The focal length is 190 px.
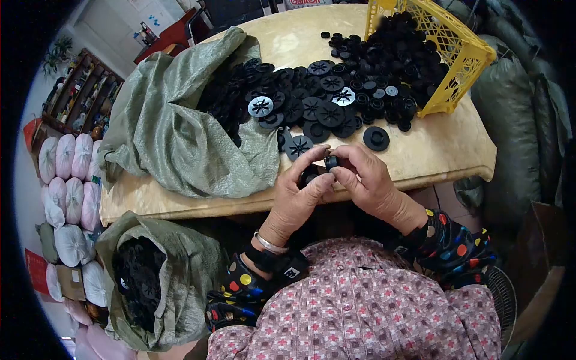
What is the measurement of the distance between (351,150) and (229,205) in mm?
257

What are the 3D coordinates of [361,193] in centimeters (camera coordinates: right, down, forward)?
(8.4, 1.0, 23.0)

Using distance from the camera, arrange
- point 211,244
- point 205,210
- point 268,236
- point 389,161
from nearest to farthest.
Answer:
point 268,236, point 389,161, point 205,210, point 211,244

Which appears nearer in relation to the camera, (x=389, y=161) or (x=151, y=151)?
(x=389, y=161)

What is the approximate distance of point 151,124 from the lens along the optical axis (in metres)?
0.398

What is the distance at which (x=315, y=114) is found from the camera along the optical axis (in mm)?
331

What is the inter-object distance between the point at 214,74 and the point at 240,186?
386 mm

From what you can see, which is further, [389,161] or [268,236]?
[389,161]

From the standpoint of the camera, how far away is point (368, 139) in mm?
319

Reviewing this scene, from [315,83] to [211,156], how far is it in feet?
0.841

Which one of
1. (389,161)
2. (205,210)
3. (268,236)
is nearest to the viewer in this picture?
(268,236)

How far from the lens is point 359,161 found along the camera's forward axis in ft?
0.721

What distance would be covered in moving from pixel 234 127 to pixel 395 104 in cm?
35.1

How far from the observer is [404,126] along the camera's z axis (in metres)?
0.313

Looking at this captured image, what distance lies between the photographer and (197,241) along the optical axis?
0.382m

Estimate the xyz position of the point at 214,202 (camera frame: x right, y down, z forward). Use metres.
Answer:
(-0.172, 0.037, 0.359)

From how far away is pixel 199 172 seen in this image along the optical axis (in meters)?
0.321

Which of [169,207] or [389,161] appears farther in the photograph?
[169,207]

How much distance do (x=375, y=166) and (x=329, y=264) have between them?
19.2cm

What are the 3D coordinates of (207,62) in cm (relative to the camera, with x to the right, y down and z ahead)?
(-22.2, -30.5, 34.3)

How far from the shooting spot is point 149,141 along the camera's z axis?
386mm

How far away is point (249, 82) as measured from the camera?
38.0 centimetres

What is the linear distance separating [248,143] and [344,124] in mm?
196
